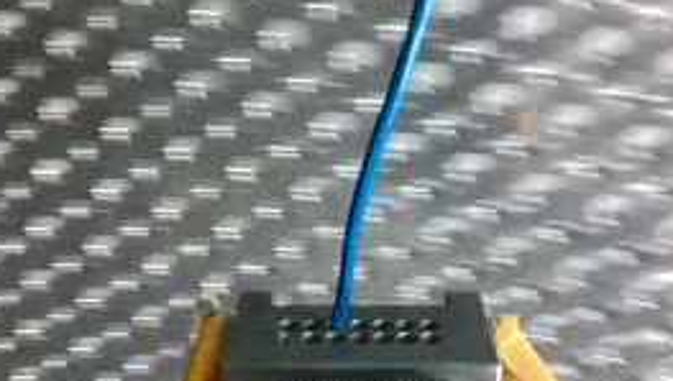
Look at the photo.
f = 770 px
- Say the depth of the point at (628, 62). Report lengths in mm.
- 193 millimeters
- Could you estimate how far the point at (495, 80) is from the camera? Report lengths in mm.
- 202 millimeters
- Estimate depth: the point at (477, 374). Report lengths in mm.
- 115 millimeters
